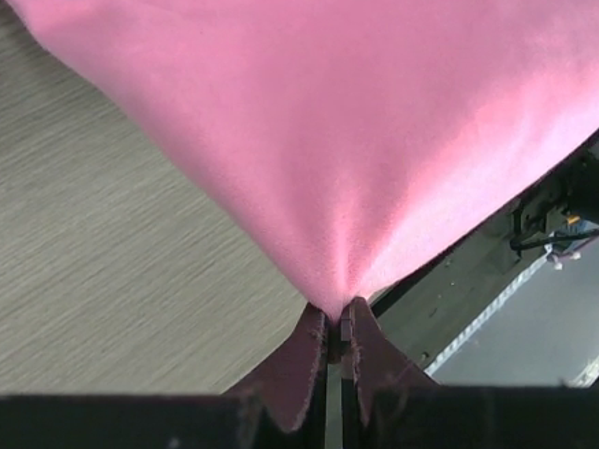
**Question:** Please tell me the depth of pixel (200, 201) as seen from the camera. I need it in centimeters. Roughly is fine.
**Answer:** Approx. 29 centimetres

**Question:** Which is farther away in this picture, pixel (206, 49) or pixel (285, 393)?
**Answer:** Pixel (206, 49)

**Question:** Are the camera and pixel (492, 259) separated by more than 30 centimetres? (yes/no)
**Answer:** Yes

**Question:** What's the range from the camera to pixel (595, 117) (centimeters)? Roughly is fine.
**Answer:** Approx. 22 centimetres

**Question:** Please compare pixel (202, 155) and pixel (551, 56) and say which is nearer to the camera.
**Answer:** Pixel (202, 155)

